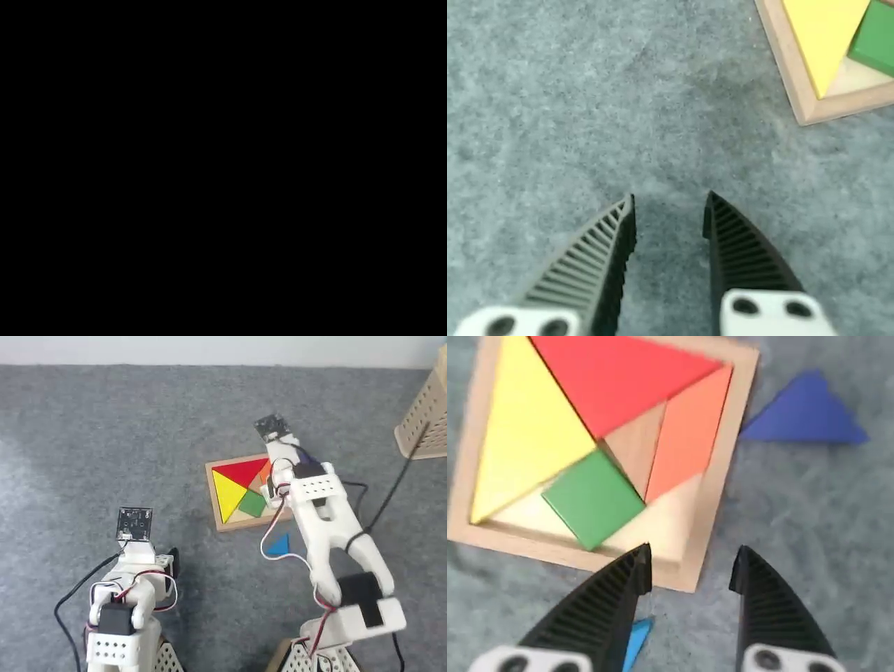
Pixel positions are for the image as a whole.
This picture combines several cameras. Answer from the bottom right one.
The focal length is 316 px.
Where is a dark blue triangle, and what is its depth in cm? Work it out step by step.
Position in the image: (803, 414)
Endpoints: (804, 441), (805, 370)
Size in the image = √((805 - 804)² + (441 - 370)²) = 71 px
True size ≈ 3.2 cm
Depth = focal length · true size / size in the image = 316 · 3.2 / 71 = 14.2 cm
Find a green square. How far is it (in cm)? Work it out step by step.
Position in the image: (593, 500)
Endpoints: (568, 468), (617, 529)
Size in the image = √((617 - 568)² + (529 - 468)²) = 78 px
True size ≈ 3.8 cm
Depth = focal length · true size / size in the image = 316 · 3.8 / 78 = 15.4 cm
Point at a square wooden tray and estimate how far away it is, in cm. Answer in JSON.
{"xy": [725, 433], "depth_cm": 15.0}
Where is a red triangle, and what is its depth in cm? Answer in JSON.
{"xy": [614, 374], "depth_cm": 14.5}
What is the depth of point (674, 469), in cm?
15.3
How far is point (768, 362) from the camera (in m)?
0.152
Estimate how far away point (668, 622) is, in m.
0.169
